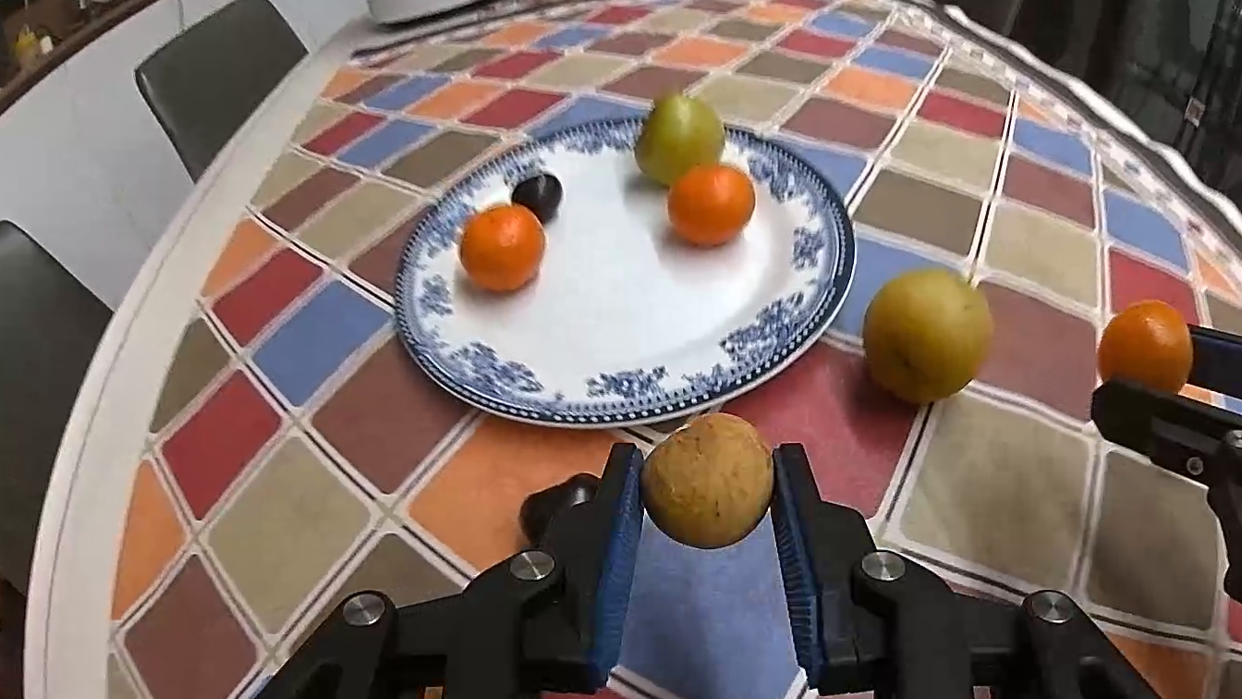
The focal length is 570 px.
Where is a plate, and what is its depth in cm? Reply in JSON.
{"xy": [621, 400], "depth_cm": 19.6}
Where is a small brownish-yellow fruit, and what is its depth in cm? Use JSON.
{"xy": [709, 493], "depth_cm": 10.4}
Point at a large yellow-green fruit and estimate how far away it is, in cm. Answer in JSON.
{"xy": [928, 337], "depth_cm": 17.9}
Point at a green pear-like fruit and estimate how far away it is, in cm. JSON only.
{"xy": [678, 139], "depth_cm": 27.6}
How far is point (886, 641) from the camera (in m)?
0.067
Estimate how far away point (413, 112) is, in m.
0.413
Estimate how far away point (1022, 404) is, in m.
0.203
